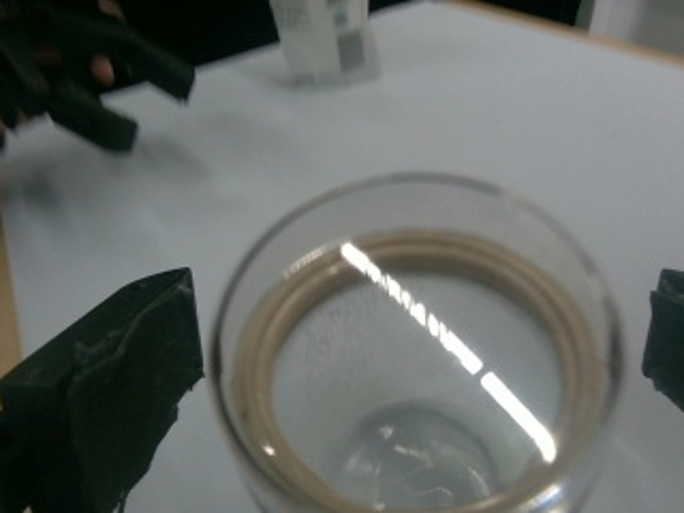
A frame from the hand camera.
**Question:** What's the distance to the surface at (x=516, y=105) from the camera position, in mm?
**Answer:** It's roughly 355 mm from the lens.

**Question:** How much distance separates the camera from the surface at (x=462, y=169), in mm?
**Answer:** About 303 mm from the camera.

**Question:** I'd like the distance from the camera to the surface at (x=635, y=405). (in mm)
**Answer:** 174 mm from the camera.

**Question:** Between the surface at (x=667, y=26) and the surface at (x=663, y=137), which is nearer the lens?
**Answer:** The surface at (x=663, y=137) sits closer.

